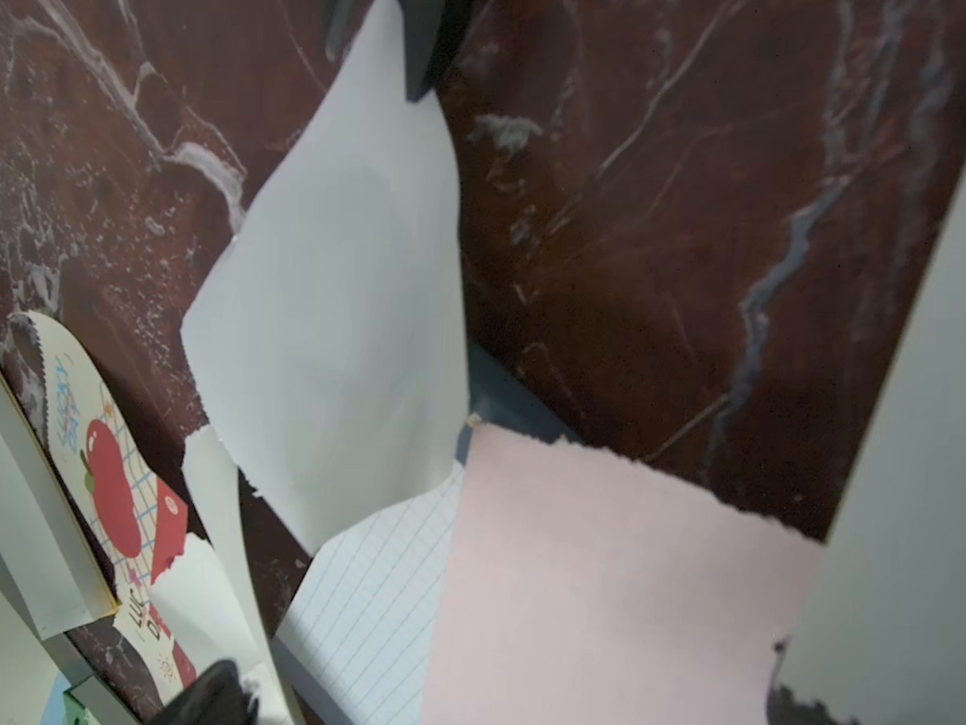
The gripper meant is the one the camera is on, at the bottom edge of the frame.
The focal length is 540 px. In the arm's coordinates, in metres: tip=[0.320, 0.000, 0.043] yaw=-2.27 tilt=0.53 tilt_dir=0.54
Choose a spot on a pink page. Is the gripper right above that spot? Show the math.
Pink page: pixel (605, 613)
Where the gripper would land: (567, 594)
Error right in the picture ≈ 0.008 m
Error up in the picture ≈ -0.001 m
Picture right, in the arm's axes = (cos(yaw), sin(yaw)) = (cos(-2.27), sin(-2.27)) = (-0.644, -0.765)
Picture up, in the arm's axes = (-sin(yaw), cos(yaw)) = (0.765, -0.644)
Move = error right × picture right + error up × picture up = 0.008 × (-0.644, -0.765) + (-0.001) × (0.765, -0.644) = (-0.006, -0.005) m
Goal = tip + move = (0.320, 0.000) + (-0.006, -0.005) = (0.314, -0.005) m
Length of the move = √((-0.006)² + (-0.005)²) = 0.008 m
Lined up (within 0.02 m)? 0.008 < 0.02, so yes
